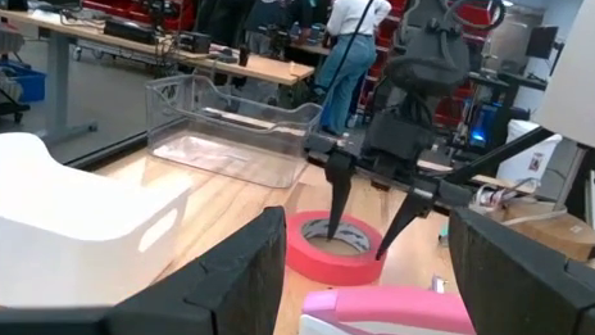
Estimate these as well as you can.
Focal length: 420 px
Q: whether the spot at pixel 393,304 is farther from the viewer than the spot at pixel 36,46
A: Nope.
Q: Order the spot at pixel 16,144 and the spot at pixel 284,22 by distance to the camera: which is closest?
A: The spot at pixel 16,144.
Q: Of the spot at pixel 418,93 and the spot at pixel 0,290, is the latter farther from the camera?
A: Nope.
